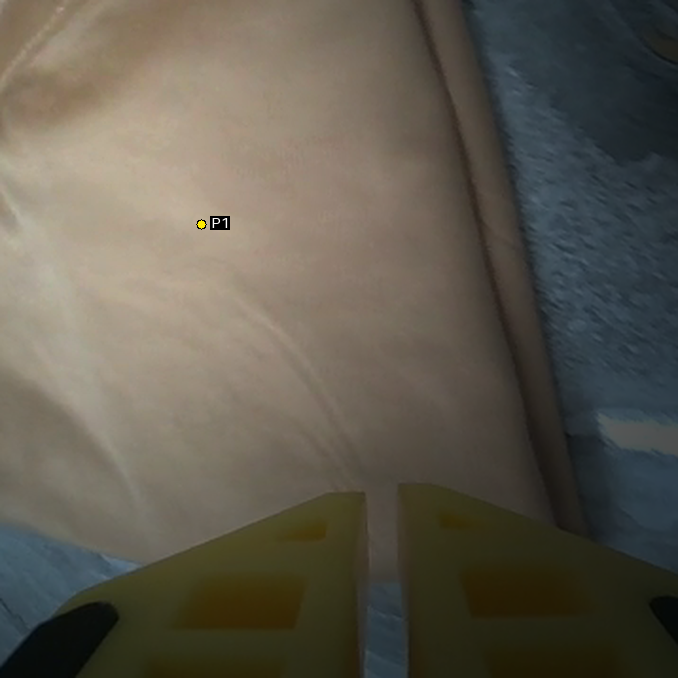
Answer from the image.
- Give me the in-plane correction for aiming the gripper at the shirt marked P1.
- Go 1.5 inches left and 0.3 inches up.
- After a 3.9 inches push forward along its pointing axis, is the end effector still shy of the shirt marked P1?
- No.
